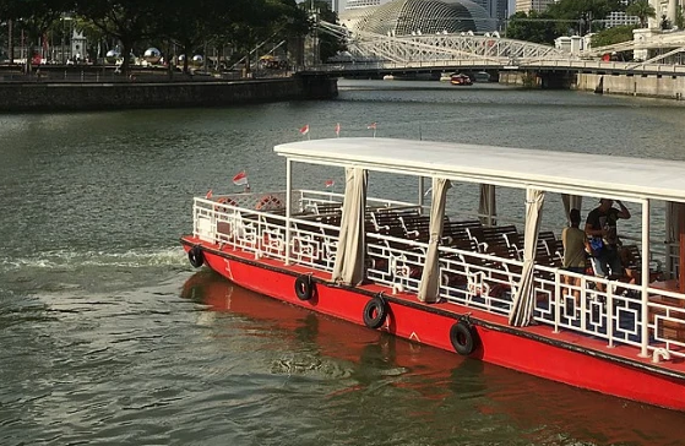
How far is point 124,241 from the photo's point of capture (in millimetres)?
25277

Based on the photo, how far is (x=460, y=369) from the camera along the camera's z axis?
51.0 ft

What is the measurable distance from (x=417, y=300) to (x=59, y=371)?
506cm

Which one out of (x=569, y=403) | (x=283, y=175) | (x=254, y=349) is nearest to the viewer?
(x=569, y=403)

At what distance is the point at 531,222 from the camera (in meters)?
14.6

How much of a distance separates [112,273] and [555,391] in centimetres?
1031

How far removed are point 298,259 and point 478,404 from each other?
556 centimetres

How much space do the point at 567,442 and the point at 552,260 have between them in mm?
4281

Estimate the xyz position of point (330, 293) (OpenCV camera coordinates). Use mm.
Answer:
(-191, 1094, 17870)

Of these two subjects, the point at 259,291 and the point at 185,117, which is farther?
the point at 185,117

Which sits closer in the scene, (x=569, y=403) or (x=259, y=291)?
(x=569, y=403)

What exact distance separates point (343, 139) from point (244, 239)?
259cm

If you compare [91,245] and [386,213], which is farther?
[91,245]

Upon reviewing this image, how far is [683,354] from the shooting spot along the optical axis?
43.7 ft

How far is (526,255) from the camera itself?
14.7m

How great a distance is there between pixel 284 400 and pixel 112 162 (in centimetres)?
2821

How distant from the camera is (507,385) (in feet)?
48.8

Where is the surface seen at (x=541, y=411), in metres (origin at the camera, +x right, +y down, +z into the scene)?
(2.41, 2.28, 14.02)

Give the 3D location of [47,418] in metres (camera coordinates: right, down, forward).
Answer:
(-3.56, 2.35, 13.92)

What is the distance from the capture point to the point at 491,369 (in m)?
15.4

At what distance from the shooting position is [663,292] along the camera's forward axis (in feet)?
43.3

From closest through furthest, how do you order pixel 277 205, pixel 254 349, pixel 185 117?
1. pixel 254 349
2. pixel 277 205
3. pixel 185 117

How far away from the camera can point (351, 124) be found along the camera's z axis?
2714 inches
